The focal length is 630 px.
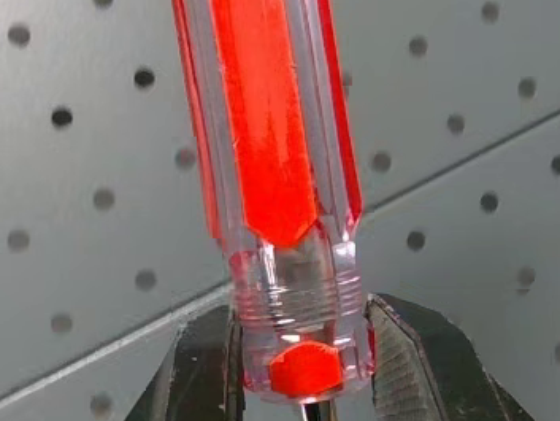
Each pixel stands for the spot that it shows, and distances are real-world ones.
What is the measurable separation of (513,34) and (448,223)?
65 millimetres

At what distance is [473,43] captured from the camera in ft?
0.68

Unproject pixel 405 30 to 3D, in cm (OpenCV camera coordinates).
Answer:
(3.9, -5.6, 20.3)

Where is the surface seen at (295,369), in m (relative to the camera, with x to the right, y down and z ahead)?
(0.002, 0.024, 0.093)

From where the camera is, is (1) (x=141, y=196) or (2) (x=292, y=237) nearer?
(2) (x=292, y=237)

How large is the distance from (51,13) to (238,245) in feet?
0.42

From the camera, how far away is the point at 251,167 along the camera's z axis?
93mm

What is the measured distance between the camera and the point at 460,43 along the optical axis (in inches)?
8.12

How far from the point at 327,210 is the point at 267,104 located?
18mm

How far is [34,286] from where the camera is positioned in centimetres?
17.9

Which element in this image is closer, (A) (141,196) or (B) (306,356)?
(B) (306,356)

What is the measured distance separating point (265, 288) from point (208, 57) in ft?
0.12

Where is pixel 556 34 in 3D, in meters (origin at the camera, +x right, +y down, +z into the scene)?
(0.089, -0.057, 0.213)

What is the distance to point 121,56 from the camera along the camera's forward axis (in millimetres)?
190

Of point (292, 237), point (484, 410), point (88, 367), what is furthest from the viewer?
point (88, 367)

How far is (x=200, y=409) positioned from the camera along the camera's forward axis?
0.227 feet

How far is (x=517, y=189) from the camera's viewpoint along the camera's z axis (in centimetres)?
20.5

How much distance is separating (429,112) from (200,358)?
144 millimetres

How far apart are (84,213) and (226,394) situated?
0.12m

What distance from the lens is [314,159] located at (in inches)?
3.68

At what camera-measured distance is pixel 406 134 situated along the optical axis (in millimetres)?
200

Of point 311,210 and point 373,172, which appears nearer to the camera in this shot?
point 311,210

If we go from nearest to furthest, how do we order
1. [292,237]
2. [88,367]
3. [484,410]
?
[484,410]
[292,237]
[88,367]
